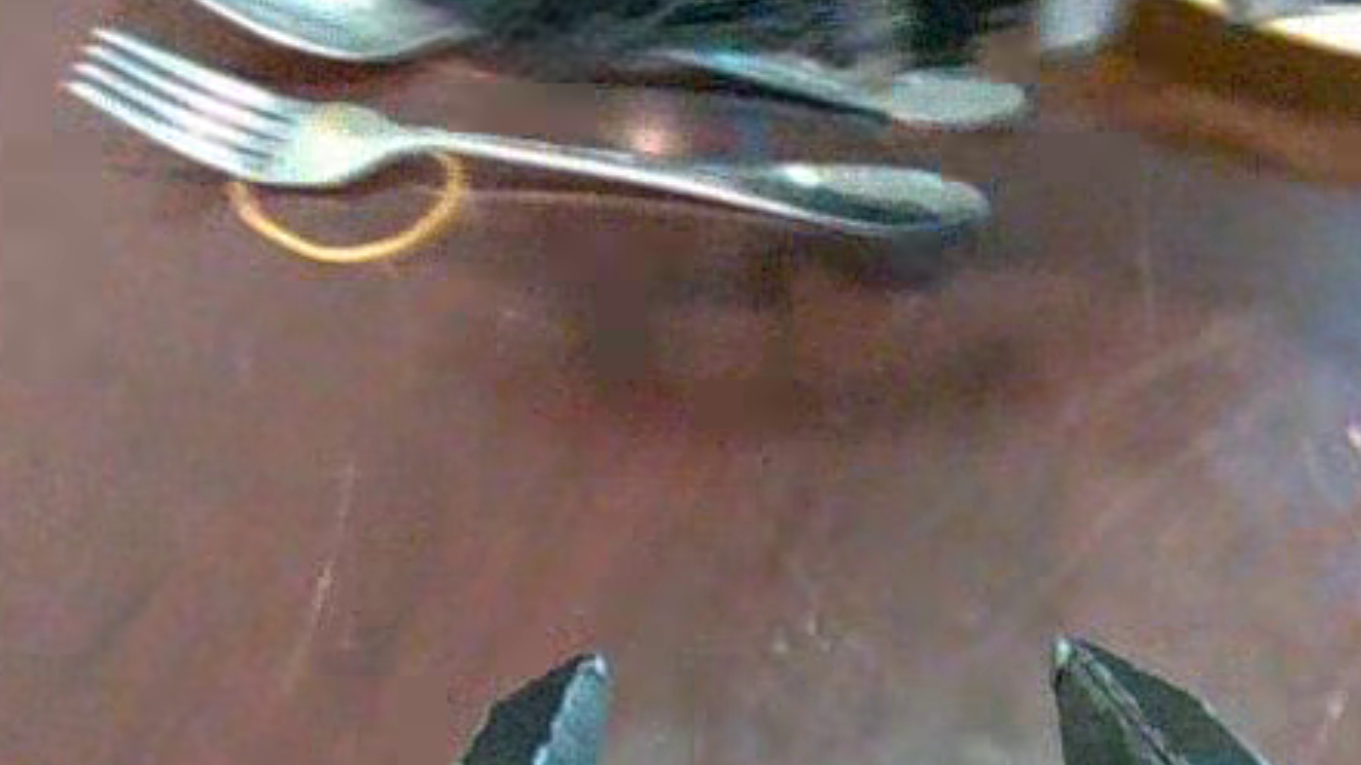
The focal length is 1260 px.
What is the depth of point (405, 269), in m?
0.23
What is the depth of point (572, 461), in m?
0.21
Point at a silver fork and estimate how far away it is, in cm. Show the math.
Location: (239, 128)
Opposite edges: (66, 86), (920, 234)
Span in the image = sqrt((920 - 66)^2 + (234 - 86)^2) = 867 px
Physical span: about 17.6 cm
Depth = focal length * physical span / span in the image = 1260 * 17.6 / 867 = 25.6 cm
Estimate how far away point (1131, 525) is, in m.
0.20
